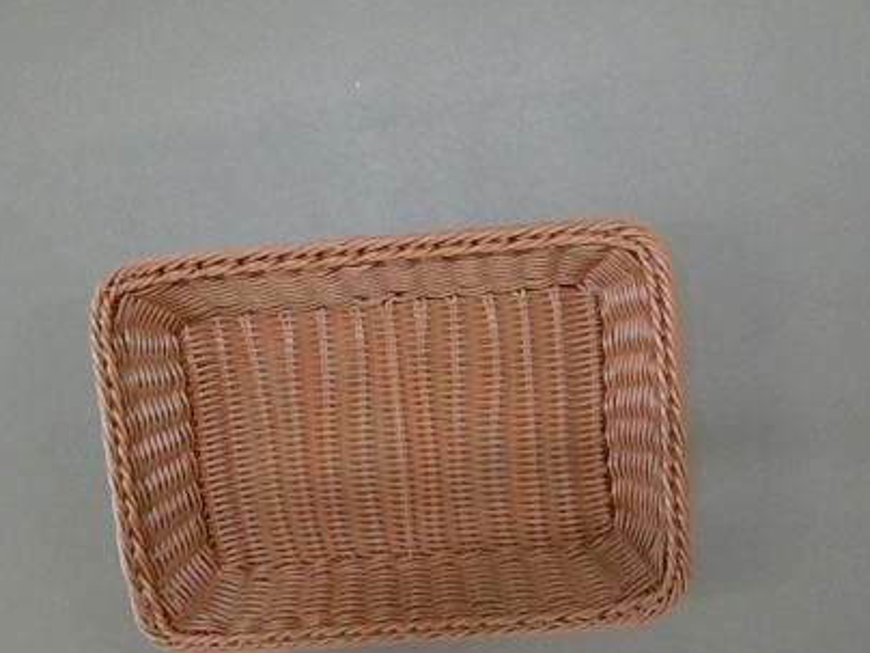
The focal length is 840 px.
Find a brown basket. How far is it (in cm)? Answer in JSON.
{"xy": [380, 438], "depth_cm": 55.1}
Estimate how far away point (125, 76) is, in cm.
53.1
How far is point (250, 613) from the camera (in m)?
0.531
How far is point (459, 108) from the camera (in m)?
0.530
